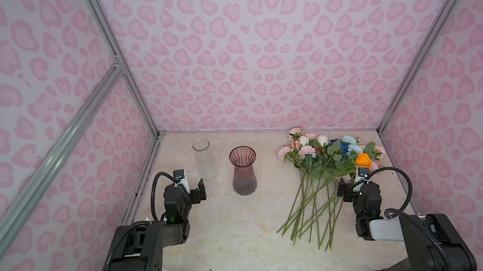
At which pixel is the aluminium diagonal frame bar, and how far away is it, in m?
(20, 203), 0.541 m
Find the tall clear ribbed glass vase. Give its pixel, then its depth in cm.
(200, 144), 92.1 cm
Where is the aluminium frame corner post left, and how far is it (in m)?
(98, 15), 0.807 m
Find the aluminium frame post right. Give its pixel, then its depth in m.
(401, 94), 1.066 m
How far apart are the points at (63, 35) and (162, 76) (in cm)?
36.6
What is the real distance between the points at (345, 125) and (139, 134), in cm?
104.2
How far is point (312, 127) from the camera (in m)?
1.259
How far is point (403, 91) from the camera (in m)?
1.053
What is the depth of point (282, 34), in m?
0.906
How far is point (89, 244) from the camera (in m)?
0.801
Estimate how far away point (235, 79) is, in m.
1.044
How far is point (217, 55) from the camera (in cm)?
96.3
